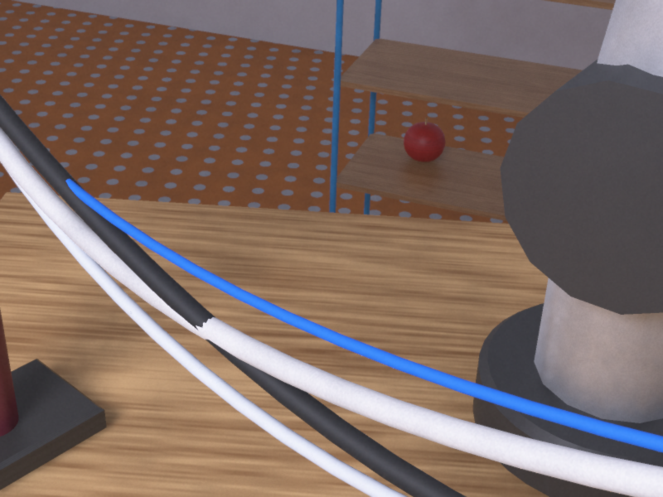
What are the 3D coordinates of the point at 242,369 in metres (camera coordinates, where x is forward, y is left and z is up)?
(0.308, 0.026, -0.036)

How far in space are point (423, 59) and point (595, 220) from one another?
106.2cm

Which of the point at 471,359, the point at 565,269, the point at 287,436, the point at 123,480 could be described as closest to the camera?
the point at 287,436

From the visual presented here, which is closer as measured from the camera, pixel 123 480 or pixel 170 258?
pixel 170 258

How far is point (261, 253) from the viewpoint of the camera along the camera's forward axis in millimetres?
636

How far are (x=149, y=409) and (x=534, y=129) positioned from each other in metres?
0.237

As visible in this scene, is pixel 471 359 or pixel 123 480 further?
pixel 471 359

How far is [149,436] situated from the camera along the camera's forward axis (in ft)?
1.625

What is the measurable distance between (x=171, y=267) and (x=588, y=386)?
0.270m

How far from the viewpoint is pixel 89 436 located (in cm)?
49.0

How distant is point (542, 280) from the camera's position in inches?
24.44

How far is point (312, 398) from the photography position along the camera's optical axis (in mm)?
297

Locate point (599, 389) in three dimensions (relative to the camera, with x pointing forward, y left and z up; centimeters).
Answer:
(45.7, -11.8, -6.2)

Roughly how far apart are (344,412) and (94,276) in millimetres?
197

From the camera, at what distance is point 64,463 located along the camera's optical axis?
478 mm

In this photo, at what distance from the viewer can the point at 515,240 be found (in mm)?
659

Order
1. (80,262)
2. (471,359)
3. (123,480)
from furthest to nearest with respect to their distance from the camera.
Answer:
(471,359)
(123,480)
(80,262)

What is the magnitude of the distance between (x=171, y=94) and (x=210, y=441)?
2.020 meters

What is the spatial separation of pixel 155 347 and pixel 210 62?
7.003ft

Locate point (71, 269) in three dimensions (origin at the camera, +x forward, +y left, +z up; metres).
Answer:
(0.615, 0.154, -0.013)

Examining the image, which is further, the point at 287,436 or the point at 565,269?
the point at 565,269

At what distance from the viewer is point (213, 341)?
31.3 centimetres

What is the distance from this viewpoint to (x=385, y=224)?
67.1 centimetres
